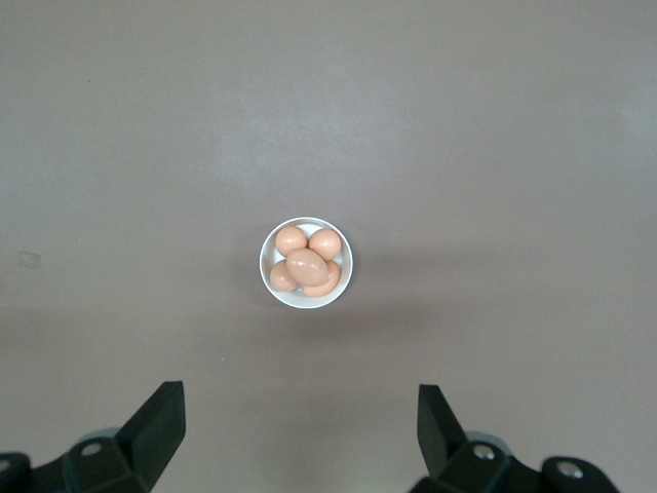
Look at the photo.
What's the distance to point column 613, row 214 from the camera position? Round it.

22 inches

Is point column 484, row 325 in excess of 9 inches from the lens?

yes

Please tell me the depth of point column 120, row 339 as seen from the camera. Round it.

22 inches

